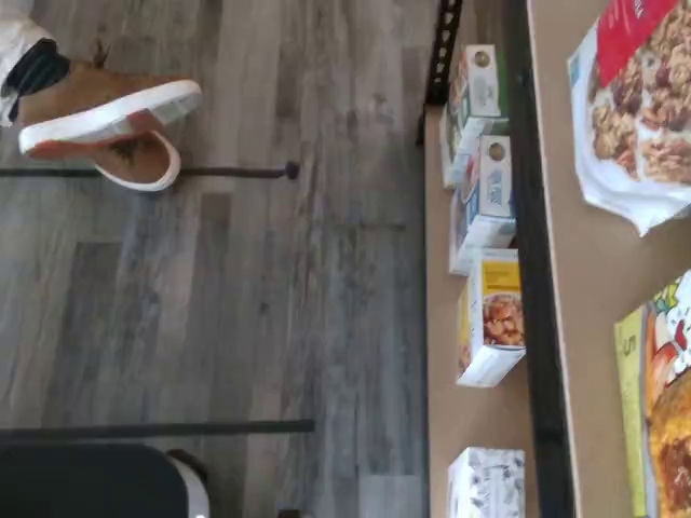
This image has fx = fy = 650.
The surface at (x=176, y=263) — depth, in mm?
1151 millimetres
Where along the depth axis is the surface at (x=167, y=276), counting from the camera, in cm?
114.1 centimetres
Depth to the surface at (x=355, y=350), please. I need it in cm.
108.2 centimetres
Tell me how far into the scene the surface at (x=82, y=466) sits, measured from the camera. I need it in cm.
66.8 centimetres
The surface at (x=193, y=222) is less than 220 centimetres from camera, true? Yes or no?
Yes
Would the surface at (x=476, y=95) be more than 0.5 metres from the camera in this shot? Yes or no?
Yes
